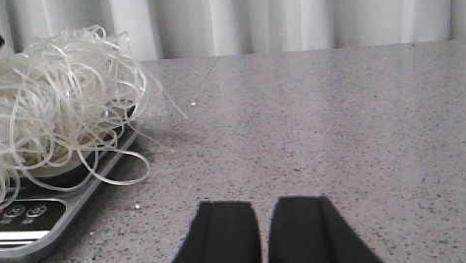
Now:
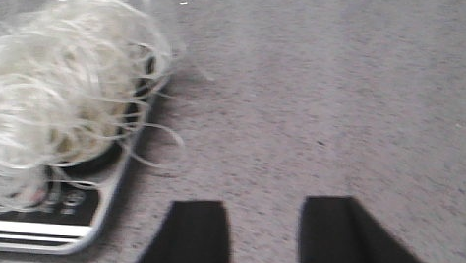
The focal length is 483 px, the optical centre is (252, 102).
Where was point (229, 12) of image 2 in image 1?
[213, 90]
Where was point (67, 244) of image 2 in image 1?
[22, 246]
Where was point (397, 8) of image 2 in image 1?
[371, 79]
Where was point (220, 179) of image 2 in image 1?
[192, 202]
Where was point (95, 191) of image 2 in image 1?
[60, 205]
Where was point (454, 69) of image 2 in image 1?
[427, 114]
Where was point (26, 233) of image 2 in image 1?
out of view
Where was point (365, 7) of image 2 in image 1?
[341, 80]
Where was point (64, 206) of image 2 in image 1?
[25, 217]
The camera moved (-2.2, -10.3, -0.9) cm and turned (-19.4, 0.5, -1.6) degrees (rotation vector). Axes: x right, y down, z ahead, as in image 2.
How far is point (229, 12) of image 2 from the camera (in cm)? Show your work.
In image 1: (213, 90)
Lens distortion: small
Corrected for the turn = (213, 90) rotated by (19.4, -0.5, 1.6) degrees = (209, -83)
Disparity in y = -83 - 12 = -95 px
Pixels from centre = -83 - 102 = -185 px
Depth = (focal length * move down - pixels from centre * move ahead) / disparity = (483 * (-10.3) - (-185) * (-0.9)) / (-95) = (-4974.9 - 166.5) / (-95) = -5141.4 / (-95) = 54.1 cm
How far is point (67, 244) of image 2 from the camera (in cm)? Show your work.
In image 1: (22, 246)
Lens distortion: small
Corrected for the turn = (22, 246) rotated by (19.4, -0.5, 1.6) degrees = (24, 72)
Disparity in y = 72 - 244 = -172 px
Pixels from centre = 72 - 102 = -30 px
Depth = (focal length * move down - pixels from centre * move ahead) / disparity = (483 * (-10.3) - (-30) * (-0.9)) / (-172) = (-4974.9 - 27) / (-172) = -5001.9 / (-172) = 29.1 cm
